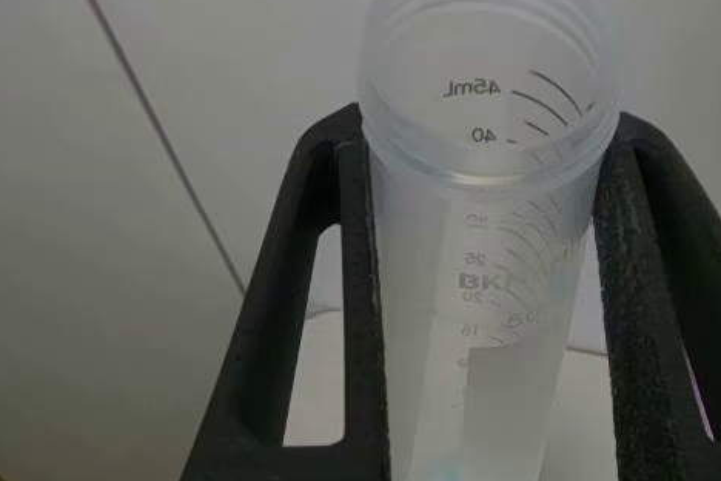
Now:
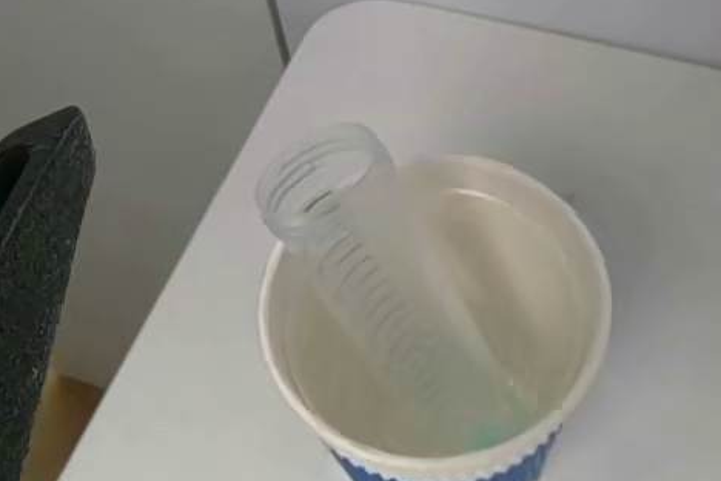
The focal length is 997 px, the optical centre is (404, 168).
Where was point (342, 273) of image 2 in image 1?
out of view
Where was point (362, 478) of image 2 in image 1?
out of view
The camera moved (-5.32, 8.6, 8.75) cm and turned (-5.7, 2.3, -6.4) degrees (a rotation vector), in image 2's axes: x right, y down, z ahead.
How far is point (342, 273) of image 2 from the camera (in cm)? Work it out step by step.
In image 1: out of view, so can't triangulate
Depth ≈ 26.1 cm
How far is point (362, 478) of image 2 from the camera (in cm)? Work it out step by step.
In image 1: out of view, so can't triangulate
Depth ≈ 24.8 cm
